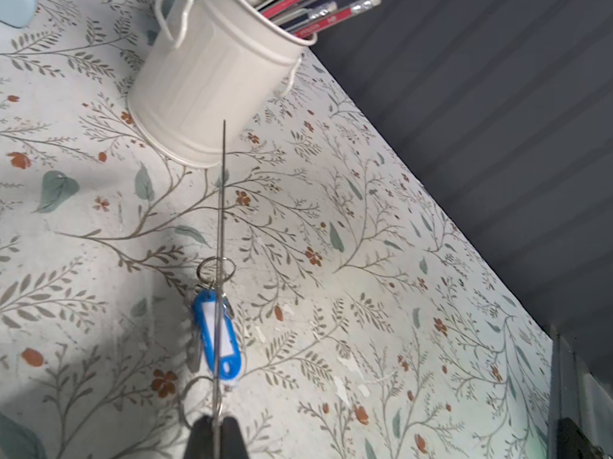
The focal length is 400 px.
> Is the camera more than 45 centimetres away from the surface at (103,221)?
No
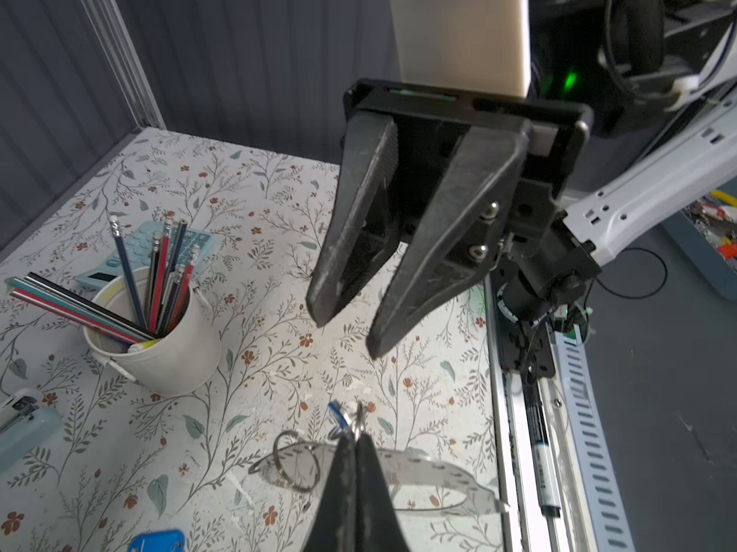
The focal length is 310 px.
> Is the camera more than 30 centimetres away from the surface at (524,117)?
No
